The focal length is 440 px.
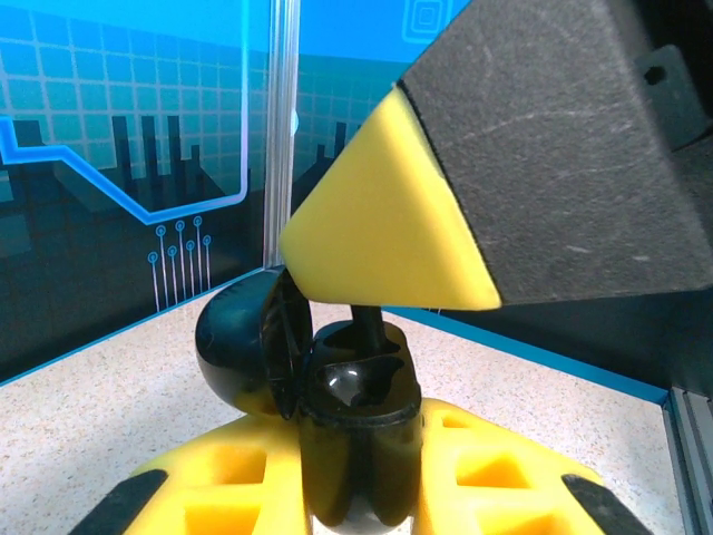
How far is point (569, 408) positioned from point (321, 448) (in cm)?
60.0

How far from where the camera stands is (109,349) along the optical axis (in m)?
0.586

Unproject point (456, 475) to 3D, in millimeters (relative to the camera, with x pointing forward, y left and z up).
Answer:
(66, -15, -32)

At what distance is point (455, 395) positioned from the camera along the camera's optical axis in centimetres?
57.0

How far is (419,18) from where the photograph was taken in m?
0.657

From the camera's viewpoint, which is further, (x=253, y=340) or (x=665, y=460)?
(x=665, y=460)

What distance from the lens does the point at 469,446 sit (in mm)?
68

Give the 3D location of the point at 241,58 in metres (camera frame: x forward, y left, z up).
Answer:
(0.715, 0.191, 0.345)

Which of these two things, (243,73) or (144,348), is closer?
(144,348)

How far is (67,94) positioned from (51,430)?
38.0 centimetres

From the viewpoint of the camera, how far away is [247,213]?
0.834 m

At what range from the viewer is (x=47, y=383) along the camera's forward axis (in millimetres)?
510

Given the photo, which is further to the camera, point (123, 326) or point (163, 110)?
point (123, 326)

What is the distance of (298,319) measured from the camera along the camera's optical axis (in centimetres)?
8.6

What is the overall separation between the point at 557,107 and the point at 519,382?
616mm

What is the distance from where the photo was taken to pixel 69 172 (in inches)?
20.91

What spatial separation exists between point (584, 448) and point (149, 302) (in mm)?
644
